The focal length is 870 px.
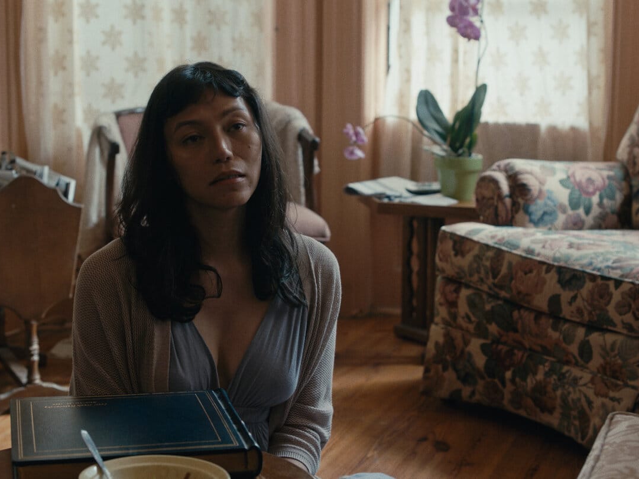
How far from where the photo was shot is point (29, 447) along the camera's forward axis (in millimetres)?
799

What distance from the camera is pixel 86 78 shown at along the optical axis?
354 cm

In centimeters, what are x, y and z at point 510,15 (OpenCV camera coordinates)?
(78, -91, 355)

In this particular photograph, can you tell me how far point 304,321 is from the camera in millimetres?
1283

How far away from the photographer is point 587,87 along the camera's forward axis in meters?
3.45

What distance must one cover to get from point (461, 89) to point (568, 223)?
1001 millimetres

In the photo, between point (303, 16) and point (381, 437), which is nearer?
point (381, 437)

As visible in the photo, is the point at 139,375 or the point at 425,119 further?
the point at 425,119

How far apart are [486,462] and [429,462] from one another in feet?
0.49

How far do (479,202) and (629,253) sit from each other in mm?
625

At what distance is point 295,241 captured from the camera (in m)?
1.35

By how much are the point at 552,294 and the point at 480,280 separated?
272 millimetres

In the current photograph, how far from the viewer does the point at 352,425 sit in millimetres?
2577

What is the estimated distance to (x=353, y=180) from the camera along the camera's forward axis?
380cm

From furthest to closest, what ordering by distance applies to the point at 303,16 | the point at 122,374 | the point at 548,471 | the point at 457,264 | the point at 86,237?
the point at 303,16
the point at 86,237
the point at 457,264
the point at 548,471
the point at 122,374

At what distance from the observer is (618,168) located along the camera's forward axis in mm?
3034

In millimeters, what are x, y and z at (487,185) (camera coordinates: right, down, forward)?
(542, -173, 2803)

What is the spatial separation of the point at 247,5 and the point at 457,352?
189 cm

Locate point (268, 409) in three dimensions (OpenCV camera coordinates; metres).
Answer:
(-0.07, 0.24, 1.25)

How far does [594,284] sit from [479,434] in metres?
0.58

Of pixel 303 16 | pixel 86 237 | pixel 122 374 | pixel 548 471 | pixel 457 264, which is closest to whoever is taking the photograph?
pixel 122 374

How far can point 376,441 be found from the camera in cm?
245

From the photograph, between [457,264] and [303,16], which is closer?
[457,264]
